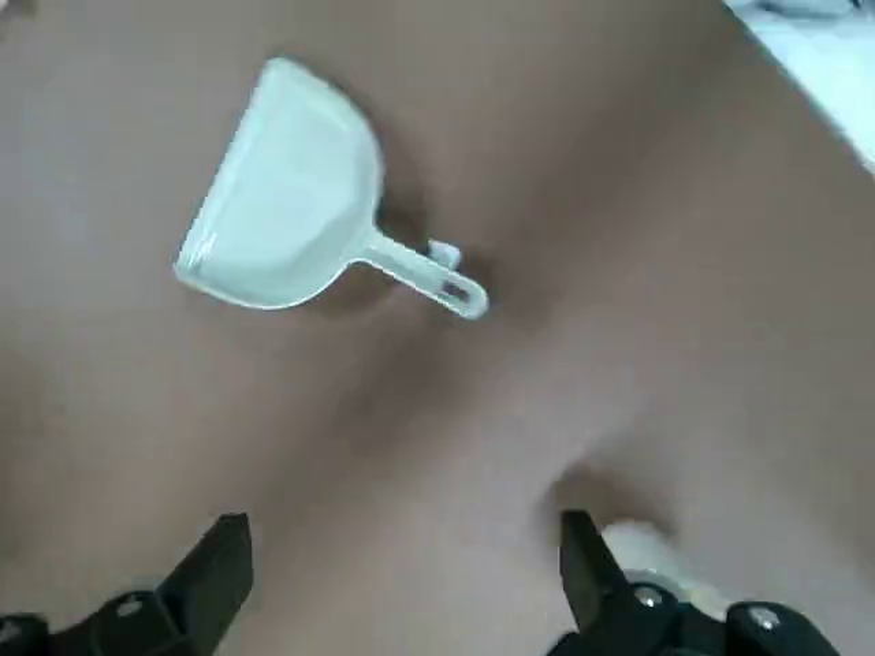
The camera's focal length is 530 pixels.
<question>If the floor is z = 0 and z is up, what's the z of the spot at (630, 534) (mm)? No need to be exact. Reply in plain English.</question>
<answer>Its height is 18 mm.</answer>
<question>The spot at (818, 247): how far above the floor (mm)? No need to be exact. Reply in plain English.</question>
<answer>Its height is 0 mm.</answer>
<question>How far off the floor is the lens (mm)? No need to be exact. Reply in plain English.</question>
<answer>The camera is at 547 mm.</answer>
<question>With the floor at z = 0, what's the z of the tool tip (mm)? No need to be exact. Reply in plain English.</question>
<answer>I'd estimate 400 mm.</answer>
